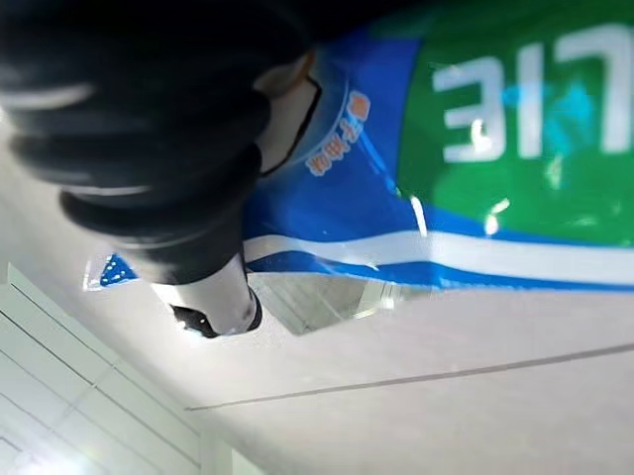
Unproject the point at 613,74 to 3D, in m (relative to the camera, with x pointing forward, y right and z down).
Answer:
(0.082, 0.085, -0.048)

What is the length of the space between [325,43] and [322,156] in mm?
29

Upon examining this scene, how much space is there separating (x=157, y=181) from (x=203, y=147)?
13 mm

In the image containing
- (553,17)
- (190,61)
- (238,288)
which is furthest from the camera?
(238,288)

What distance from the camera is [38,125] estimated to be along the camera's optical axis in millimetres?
61

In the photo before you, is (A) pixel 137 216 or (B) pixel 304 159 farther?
(B) pixel 304 159

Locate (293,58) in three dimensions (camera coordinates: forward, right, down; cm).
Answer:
(7.7, -0.1, -4.8)

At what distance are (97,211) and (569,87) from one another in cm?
13.1

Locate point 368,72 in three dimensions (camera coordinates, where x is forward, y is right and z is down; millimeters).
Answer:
(79, 17, -45)

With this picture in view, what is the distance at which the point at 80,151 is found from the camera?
2.53 inches

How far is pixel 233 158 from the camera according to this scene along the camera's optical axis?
0.080 meters

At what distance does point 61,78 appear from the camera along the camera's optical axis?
0.178ft

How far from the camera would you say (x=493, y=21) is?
87mm

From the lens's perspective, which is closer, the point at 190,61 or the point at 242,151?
the point at 190,61

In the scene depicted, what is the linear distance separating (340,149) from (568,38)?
0.067 m

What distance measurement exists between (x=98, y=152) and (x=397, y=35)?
0.082 meters

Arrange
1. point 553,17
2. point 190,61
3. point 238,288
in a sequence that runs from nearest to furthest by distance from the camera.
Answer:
point 190,61
point 553,17
point 238,288

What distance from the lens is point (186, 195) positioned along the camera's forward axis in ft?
0.254

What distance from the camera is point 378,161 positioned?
9.0 centimetres

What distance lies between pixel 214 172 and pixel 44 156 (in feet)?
0.112

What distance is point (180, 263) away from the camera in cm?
9.6

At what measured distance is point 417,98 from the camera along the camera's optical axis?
8.5 cm

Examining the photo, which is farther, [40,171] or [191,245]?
[191,245]
